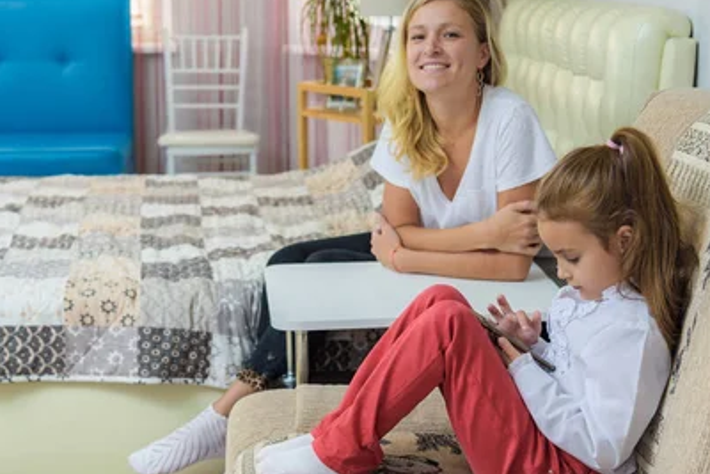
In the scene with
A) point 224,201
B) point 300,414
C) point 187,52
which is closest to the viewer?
point 300,414

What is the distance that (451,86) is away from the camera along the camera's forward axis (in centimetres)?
249

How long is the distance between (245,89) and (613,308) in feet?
15.2

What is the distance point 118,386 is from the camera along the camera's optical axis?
9.32 feet

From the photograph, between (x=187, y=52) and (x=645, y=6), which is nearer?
(x=645, y=6)

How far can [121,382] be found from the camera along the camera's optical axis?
111 inches

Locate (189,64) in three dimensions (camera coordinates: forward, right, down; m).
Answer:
(6.21, -0.78, -0.81)

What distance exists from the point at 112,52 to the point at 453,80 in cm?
353

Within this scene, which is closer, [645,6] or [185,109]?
[645,6]

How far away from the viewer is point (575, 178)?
1.78 meters

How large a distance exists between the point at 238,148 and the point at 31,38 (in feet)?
3.33

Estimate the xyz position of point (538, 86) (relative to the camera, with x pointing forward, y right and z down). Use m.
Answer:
(3.84, 0.53, -0.44)

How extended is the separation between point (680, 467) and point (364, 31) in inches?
164

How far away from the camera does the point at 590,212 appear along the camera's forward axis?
1.76 metres

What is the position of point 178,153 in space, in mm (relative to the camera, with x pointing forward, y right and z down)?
(5675, -758, -358)

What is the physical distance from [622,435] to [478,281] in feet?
2.46

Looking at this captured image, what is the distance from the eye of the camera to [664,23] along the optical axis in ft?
9.76

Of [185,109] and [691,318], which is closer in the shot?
[691,318]

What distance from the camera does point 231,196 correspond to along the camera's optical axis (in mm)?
3983

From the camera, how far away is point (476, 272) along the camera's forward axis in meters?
2.44

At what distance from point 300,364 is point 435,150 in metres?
0.51

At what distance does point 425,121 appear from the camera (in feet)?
8.35

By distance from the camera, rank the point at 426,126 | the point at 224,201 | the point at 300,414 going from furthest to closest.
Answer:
the point at 224,201, the point at 426,126, the point at 300,414
